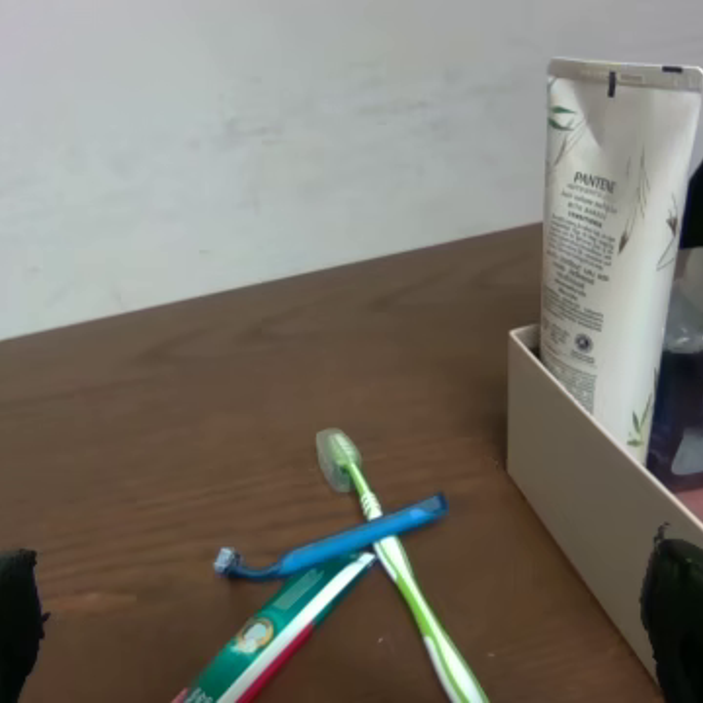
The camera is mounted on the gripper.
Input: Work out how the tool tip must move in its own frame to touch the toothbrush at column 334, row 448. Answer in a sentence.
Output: Measured from the fingertips in the gripper's frame, the toothbrush at column 334, row 448 lies 0.3 centimetres to the right, 14.0 centimetres down and 23.7 centimetres forward.
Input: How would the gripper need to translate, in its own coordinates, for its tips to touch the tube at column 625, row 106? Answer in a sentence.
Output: The tube at column 625, row 106 is 10.6 centimetres to the right, 5.2 centimetres up and 16.9 centimetres forward.
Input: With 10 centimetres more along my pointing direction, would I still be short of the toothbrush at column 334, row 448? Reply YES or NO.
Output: YES
